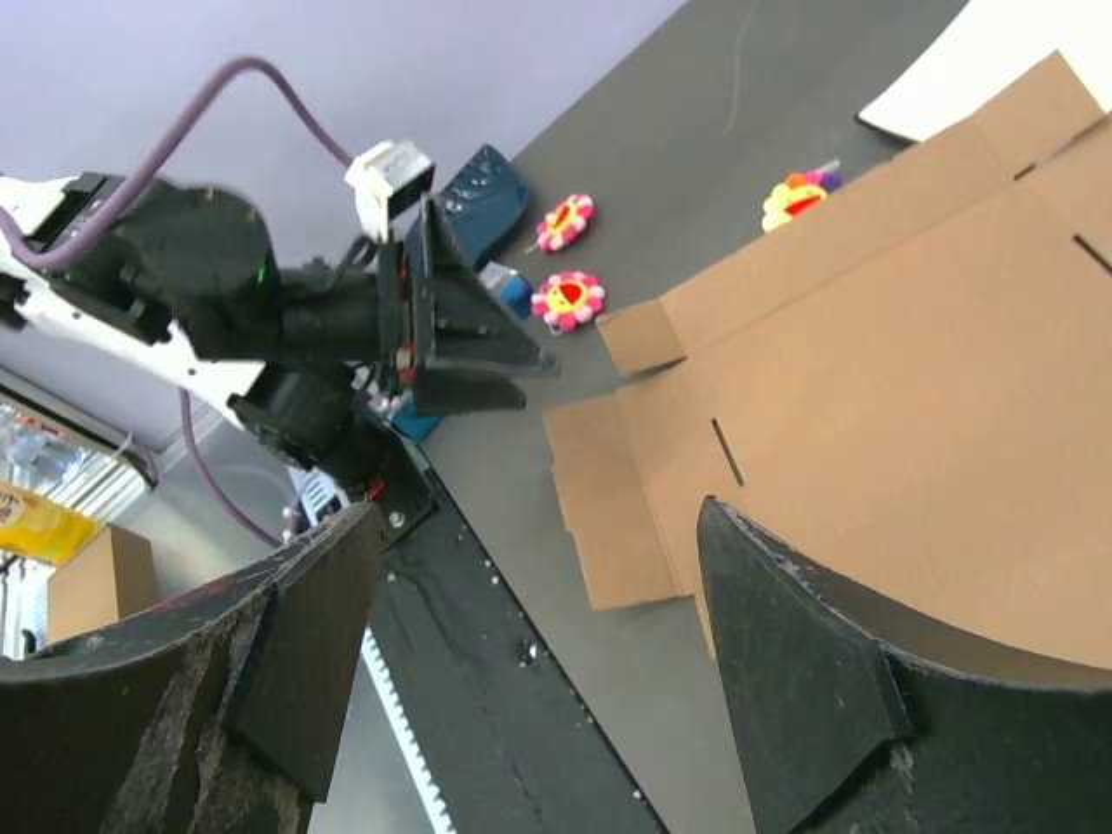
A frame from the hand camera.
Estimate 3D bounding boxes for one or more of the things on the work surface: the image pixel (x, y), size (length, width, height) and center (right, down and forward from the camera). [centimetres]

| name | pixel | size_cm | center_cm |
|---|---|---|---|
| colorful flower toy | [800, 191] | [8.2, 3.5, 2.0] | [20.6, -18.2, 56.7] |

